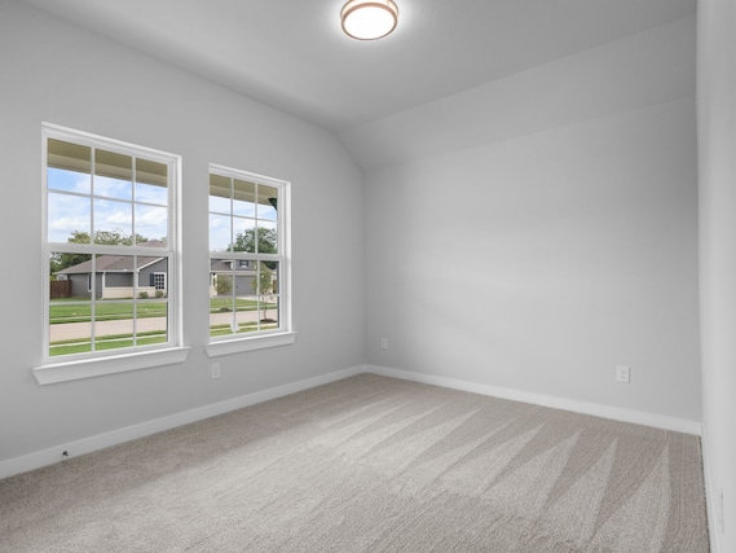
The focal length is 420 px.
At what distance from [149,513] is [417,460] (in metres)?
1.51

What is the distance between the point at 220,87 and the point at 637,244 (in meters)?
3.58

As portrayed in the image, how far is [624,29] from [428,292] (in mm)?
2674

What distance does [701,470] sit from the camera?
2522mm

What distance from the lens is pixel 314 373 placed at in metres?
4.36

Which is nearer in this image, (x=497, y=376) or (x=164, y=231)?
(x=164, y=231)

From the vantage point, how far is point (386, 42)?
292 cm

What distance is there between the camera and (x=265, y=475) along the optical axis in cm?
239

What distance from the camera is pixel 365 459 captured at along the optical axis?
2.65 meters

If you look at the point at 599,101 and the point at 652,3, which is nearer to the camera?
the point at 652,3

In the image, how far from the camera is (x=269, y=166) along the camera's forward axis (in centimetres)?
392

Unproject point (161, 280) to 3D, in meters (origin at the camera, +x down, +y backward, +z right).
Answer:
(0.03, -3.17, -1.59)

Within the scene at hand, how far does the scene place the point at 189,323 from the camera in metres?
3.26

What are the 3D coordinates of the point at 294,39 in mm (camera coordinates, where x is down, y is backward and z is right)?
(-1611, -2850, -505)

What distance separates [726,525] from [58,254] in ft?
11.6

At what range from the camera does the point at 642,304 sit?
3342mm

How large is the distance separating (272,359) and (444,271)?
1.95 m

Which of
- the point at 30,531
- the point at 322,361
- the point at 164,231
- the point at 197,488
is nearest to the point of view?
the point at 30,531

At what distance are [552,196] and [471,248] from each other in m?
0.87

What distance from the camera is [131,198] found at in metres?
3.01

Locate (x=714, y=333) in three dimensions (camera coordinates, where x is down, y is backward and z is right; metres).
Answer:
(0.24, -1.82, 1.44)

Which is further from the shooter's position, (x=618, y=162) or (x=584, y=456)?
(x=618, y=162)

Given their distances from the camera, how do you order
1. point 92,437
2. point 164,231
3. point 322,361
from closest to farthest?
1. point 92,437
2. point 164,231
3. point 322,361
